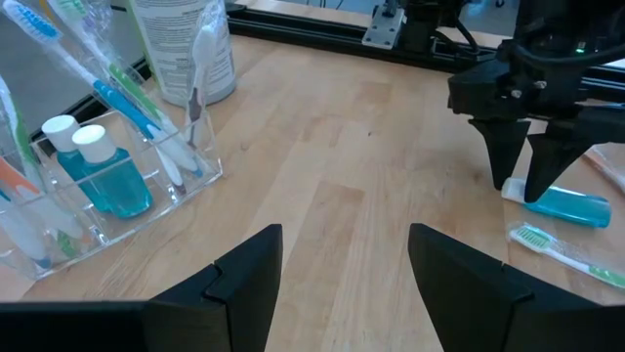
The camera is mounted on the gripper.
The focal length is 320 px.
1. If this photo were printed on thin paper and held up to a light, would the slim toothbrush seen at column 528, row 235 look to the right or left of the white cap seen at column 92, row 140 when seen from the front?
right
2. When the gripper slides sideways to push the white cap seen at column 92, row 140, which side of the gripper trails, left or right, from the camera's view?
right
